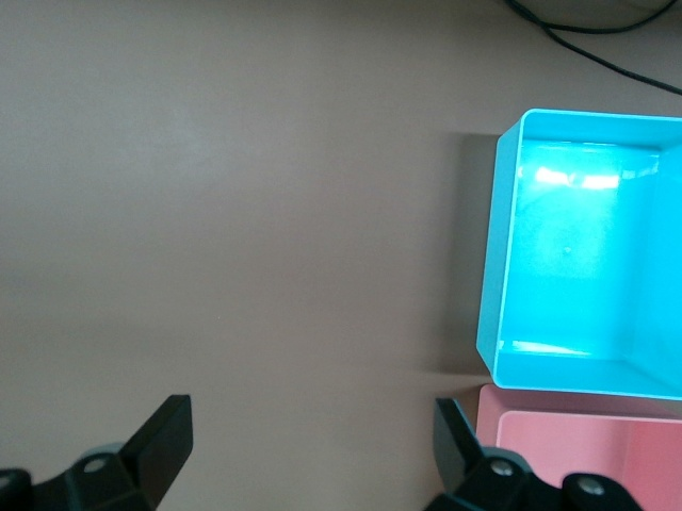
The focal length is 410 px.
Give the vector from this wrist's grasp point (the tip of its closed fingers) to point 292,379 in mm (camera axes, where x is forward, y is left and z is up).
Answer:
(423, 62, -115)

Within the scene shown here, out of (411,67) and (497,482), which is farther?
(411,67)

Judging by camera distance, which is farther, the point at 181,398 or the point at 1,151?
the point at 1,151

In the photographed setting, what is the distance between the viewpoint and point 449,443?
0.124 m

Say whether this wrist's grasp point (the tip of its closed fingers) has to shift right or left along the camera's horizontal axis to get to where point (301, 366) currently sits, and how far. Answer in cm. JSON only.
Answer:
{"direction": "left", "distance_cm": 4.9}

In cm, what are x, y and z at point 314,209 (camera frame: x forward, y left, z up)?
(56.0, 3.9, 6.5)

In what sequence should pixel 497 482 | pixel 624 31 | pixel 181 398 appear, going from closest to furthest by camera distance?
pixel 497 482, pixel 181 398, pixel 624 31

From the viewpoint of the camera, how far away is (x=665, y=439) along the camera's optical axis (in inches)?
20.94

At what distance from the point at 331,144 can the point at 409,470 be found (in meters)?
0.478

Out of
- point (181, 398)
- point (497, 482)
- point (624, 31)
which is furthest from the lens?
point (624, 31)

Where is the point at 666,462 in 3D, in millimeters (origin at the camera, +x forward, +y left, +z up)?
(530, -418, -266)

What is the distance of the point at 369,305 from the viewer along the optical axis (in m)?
0.573

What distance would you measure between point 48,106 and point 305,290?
426 mm

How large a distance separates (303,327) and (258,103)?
0.309 meters

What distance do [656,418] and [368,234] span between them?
0.410 m

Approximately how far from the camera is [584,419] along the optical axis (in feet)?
1.920

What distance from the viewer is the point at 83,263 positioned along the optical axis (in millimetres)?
573

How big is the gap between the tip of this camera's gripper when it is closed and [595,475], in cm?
9.7

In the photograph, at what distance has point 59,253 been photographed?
22.52 inches

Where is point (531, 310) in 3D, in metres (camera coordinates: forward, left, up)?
(0.572, -0.261, -0.074)

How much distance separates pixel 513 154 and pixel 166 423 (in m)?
0.459

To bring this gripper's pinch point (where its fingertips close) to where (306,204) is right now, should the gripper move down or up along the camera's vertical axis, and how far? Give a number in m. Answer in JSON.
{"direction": "up", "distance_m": 0.131}

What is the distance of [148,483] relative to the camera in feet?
0.381

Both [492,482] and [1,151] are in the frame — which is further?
[1,151]

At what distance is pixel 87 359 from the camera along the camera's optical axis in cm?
58.8

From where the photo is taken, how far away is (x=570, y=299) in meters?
0.569

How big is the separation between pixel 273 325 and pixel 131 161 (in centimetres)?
29.6
